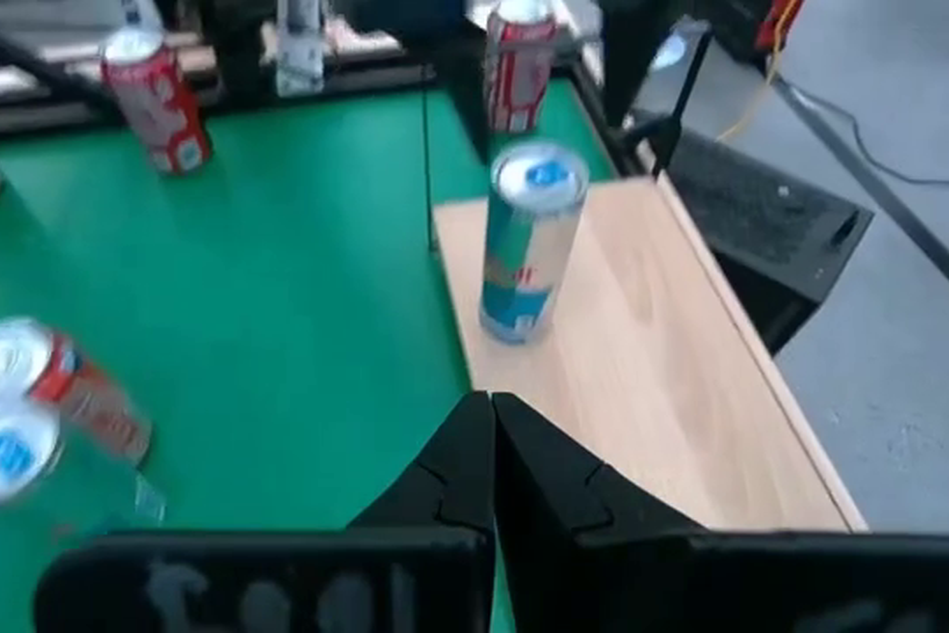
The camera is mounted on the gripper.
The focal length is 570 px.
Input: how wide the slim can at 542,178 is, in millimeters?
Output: 49 mm
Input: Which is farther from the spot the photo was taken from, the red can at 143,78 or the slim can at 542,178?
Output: the red can
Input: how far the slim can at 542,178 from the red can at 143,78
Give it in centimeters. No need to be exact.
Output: 37 cm
